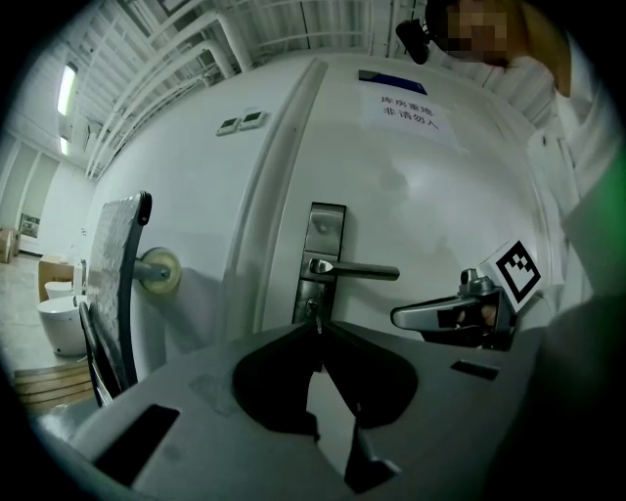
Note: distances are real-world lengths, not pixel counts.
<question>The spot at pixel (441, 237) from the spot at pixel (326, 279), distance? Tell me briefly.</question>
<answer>They're about 25.9 centimeters apart.</answer>
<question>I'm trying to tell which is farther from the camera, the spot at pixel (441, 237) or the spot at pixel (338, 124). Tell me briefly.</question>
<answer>That would be the spot at pixel (338, 124).</answer>
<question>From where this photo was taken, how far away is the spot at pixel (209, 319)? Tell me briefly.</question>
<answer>Approximately 30.4 centimeters.</answer>
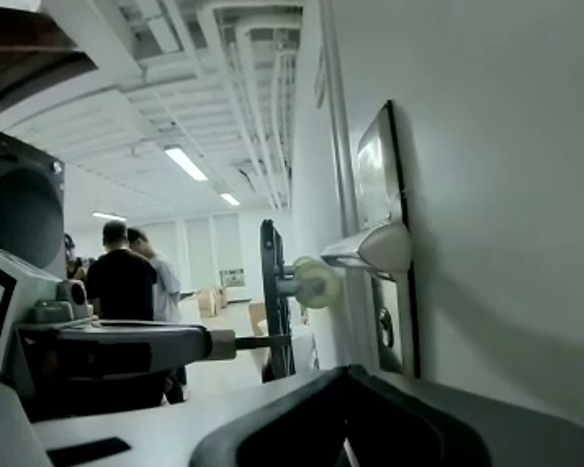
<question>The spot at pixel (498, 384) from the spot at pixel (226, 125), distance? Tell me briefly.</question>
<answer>They're about 308.6 centimeters apart.</answer>
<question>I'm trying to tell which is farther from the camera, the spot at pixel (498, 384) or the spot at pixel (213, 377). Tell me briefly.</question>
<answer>That would be the spot at pixel (213, 377).</answer>
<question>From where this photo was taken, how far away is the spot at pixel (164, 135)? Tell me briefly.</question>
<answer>Approximately 277.3 centimeters.</answer>
